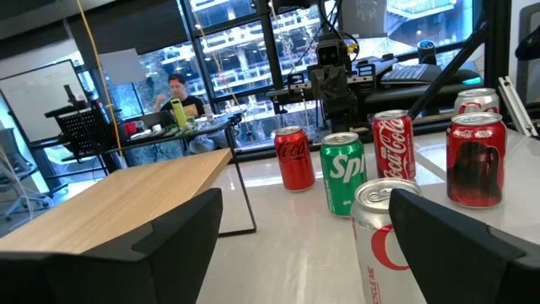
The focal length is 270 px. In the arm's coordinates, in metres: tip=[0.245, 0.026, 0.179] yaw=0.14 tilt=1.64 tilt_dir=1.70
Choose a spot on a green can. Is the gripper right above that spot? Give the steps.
Green can: pixel (342, 150)
Spot straight below the gripper: below the image
Error right in the image ≈ 0.074 m
Error up in the image ≈ 0.268 m
Image right, in the arm's axes = (cos(yaw), sin(yaw)) = (cos(0.14), sin(0.14)) = (0.990, 0.140)
Image up, in the arm's axes = (-sin(yaw), cos(yaw)) = (-0.140, 0.990)
Move = error right × image right + error up × image up = 0.074 × (0.990, 0.140) + 0.268 × (-0.140, 0.990) = (0.036, 0.276) m
Target = tip + move = (0.245, 0.026) + (0.036, 0.276) = (0.281, 0.302) m
Distance to move = √(0.036² + 0.276²) = 0.278 m
Lined up (within 0.02 m)? 0.278 ≥ 0.02, so no
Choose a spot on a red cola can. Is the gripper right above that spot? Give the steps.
Red cola can: pixel (291, 146)
Spot straight below the gripper: below the image
Error right in the image ≈ 0.008 m
Error up in the image ≈ 0.403 m
Image right, in the arm's axes = (cos(yaw), sin(yaw)) = (cos(0.14), sin(0.14)) = (0.990, 0.140)
Image up, in the arm's axes = (-sin(yaw), cos(yaw)) = (-0.140, 0.990)
Move = error right × image right + error up × image up = 0.008 × (0.990, 0.140) + 0.403 × (-0.140, 0.990) = (-0.049, 0.400) m
Target = tip + move = (0.245, 0.026) + (-0.049, 0.400) = (0.196, 0.426) m
Distance to move = √((-0.049)² + 0.400²) = 0.403 m
Lined up (within 0.02 m)? 0.403 ≥ 0.02, so no
